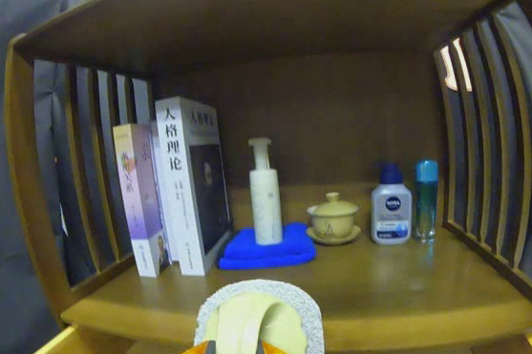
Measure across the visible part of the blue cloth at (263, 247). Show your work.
Actual span ≈ 12.3 cm
Edge pixels: (224, 252), (312, 242)
Span in the image = √((312 − 224)² + (252 − 242)²) = 89 px
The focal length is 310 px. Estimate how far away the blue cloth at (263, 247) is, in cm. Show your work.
Depth = focal length × actual span / span in the image = 310 × 12.3 / 89 = 42.8 cm
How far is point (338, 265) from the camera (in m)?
0.39
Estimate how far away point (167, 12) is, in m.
0.27
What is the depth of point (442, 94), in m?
0.40
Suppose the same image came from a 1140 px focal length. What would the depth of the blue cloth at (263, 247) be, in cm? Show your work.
Depth = focal length × actual span / span in the image = 1140 × 12.3 / 89 = 157.6 cm
